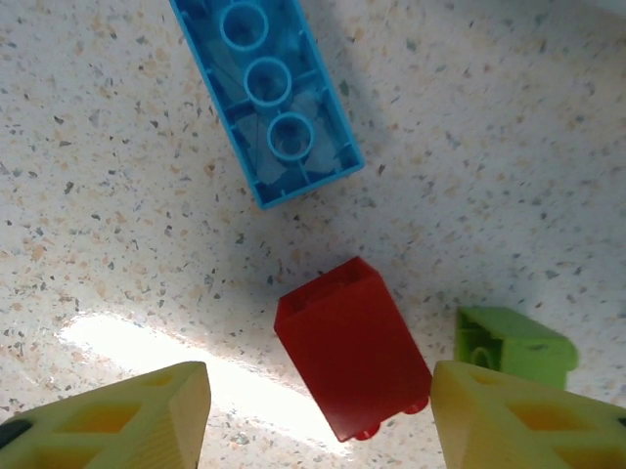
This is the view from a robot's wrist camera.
Judging by the camera image, is 'the gripper is not to the right of the green brick near column 514, row 347' false or true?
true
In a swap of the green brick near column 514, row 347 and the upturned blue brick near column 279, row 107, is the upturned blue brick near column 279, row 107's trip across the image toward the left or right?
right
